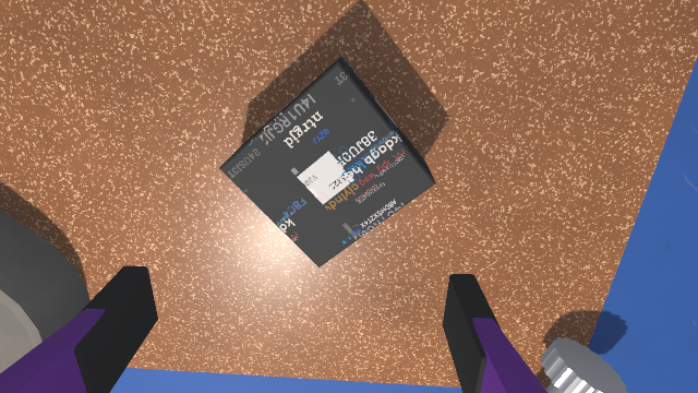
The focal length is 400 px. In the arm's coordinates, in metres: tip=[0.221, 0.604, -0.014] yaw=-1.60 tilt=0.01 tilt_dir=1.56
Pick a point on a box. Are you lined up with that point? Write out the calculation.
Box: at (329, 165)
Going straight down, the gripper lands at: (325, 178)
Gap right in the picture ≈ 0.001 m
Gap up in the picture ≈ 0.005 m
Picture right, in the arm's axes = (cos(yaw), sin(yaw)) = (cos(-1.60), sin(-1.60)) = (-0.029, -1.000)
Picture up, in the arm's axes = (-sin(yaw), cos(yaw)) = (1.000, -0.029)
Move = gap right · picture right + gap up · picture up = 0.001 · (-0.029, -1.000) + 0.005 · (1.000, -0.029) = (0.005, -0.001) m
New position = tip + move = (0.221, 0.604) + (0.005, -0.001) = (0.226, 0.603) m
Distance to move = √(0.005² + (-0.001)²) = 0.005 m
Lined up (within 0.02 m)? 0.005 < 0.02, so yes
